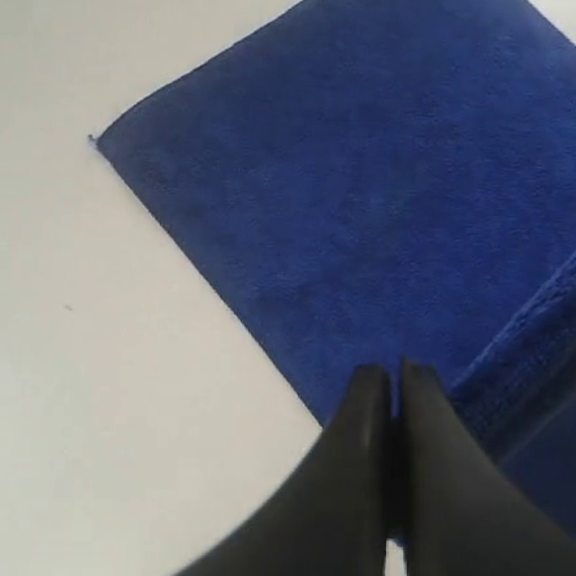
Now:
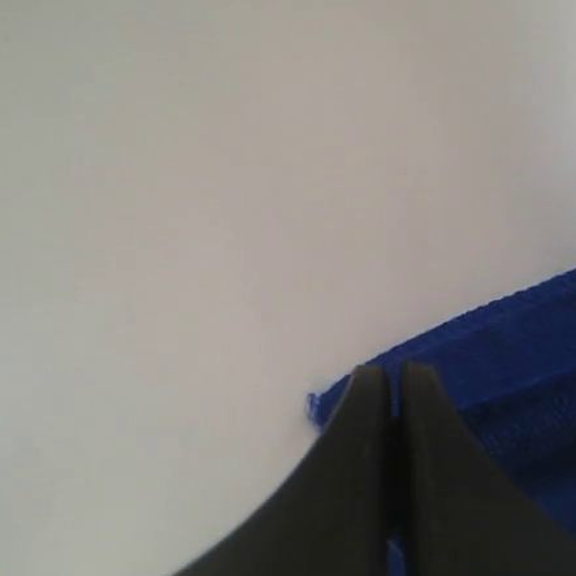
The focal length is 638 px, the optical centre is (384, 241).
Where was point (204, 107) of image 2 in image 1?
[16, 19]
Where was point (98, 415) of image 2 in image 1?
out of view
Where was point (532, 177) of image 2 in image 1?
[209, 13]
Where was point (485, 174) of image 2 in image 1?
[184, 17]
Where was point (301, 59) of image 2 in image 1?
out of view
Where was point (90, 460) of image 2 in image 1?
out of view
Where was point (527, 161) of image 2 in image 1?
[205, 6]
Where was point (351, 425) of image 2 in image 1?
on the gripper
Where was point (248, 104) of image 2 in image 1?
[42, 11]
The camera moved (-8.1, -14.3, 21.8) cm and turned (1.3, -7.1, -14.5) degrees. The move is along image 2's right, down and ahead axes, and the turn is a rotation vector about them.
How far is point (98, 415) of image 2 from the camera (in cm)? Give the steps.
Same point in image 1: out of view, so can't triangulate
Depth ≈ 22.1 cm
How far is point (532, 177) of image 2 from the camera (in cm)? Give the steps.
Same point in image 1: (209, 13)
Lens distortion: small
Corrected for the turn = (209, 13) rotated by (-1.3, 7.1, 14.5) degrees = (350, 8)
Shift in x = 350 - 532 = -182 px
Pixels from centre = 350 - 384 = -34 px
Depth = (focal length · move right - pixels from centre · move ahead) / shift = (638 · (-8.1) - (-34) · 21.8) / (-182) = (-5167.8 - (-741.2)) / (-182) = -4426.6 / (-182) = 24.3 cm
